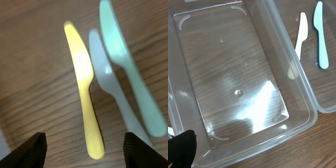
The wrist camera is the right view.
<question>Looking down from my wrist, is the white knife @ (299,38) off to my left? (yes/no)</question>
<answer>no</answer>
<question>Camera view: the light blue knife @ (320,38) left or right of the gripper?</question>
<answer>From the hand's current position, the light blue knife @ (320,38) is to the right.</answer>
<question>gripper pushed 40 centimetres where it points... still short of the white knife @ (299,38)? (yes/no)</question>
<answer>no</answer>
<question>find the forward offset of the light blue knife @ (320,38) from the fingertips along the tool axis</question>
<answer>The along-axis distance from the fingertips to the light blue knife @ (320,38) works out to 30.2 centimetres.</answer>
